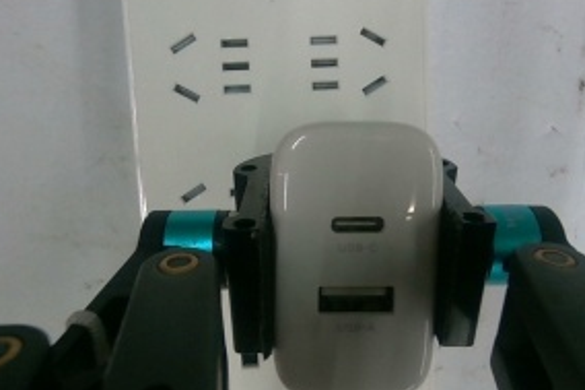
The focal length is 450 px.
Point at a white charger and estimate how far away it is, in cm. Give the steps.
Location: (357, 269)
Edges: (277, 261), (435, 261)
Size in the image = 435 − 277 = 158 px
Real size ≈ 3.3 cm
Depth = focal length × real size / size in the image = 450 × 3.3 / 158 = 9.4 cm
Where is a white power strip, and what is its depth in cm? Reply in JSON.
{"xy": [281, 62], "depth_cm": 12.8}
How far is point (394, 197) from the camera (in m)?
0.091
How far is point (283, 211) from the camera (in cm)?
9.2
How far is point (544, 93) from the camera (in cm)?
16.3
